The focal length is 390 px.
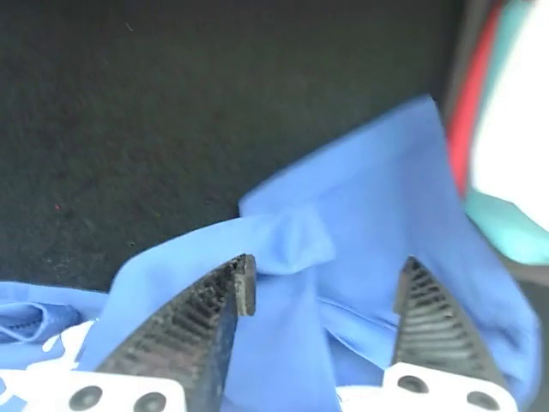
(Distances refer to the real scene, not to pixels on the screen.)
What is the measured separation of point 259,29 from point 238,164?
0.070m

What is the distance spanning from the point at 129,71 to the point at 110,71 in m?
0.010

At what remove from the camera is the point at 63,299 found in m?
0.204

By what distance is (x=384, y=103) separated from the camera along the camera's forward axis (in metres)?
0.199

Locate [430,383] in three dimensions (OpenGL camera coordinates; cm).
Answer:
(3.1, -3.5, -7.5)

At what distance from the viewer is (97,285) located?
20.7cm

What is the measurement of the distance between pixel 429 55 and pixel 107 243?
19.2 cm

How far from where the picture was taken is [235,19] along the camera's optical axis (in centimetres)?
20.1

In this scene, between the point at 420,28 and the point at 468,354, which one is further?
the point at 420,28

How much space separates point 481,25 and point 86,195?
0.719ft

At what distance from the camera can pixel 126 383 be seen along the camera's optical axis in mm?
75

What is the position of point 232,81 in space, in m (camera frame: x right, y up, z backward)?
(-0.020, 0.061, -0.202)

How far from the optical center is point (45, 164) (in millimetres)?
207

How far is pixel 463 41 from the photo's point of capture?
196mm

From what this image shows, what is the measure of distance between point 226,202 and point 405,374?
0.139m

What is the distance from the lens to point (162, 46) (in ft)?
0.666

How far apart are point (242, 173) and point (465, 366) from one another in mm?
142

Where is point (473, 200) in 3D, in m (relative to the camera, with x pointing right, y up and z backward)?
(0.090, -0.001, -0.174)

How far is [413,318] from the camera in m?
0.096

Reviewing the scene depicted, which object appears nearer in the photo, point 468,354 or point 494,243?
point 468,354
